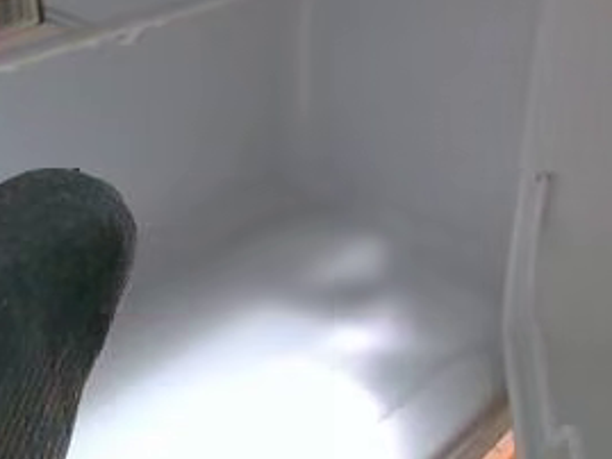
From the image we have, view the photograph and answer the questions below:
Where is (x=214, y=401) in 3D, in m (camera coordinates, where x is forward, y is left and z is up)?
(0.430, 0.040, -0.076)

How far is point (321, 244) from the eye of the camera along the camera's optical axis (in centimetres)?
53.1

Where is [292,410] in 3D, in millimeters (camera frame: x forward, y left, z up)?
(428, 6, -80)

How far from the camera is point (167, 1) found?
387 mm

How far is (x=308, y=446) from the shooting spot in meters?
0.413

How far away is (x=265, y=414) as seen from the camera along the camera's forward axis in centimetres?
42.6

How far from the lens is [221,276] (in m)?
0.502

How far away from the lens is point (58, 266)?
82mm

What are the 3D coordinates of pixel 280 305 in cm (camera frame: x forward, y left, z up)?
(48.7, 1.3, -3.8)

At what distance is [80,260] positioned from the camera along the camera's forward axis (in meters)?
0.088

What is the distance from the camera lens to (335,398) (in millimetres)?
437

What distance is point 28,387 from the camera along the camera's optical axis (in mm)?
77
